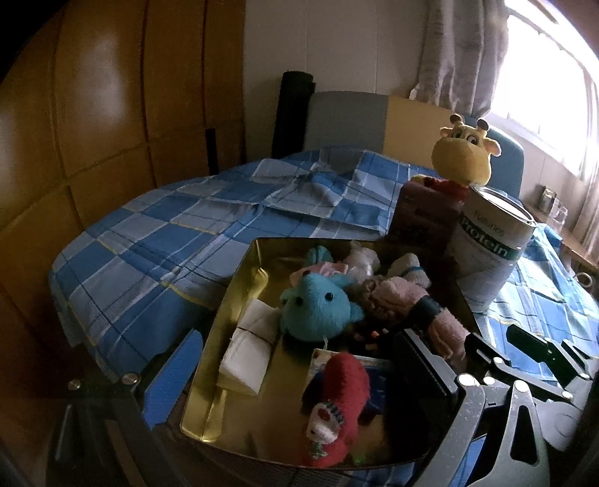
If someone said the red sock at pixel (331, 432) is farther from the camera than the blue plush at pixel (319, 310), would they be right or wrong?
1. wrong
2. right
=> 1. wrong
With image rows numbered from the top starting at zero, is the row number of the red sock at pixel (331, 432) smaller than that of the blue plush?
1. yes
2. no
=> 2. no
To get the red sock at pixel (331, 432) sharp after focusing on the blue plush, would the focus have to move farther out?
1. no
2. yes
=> 1. no
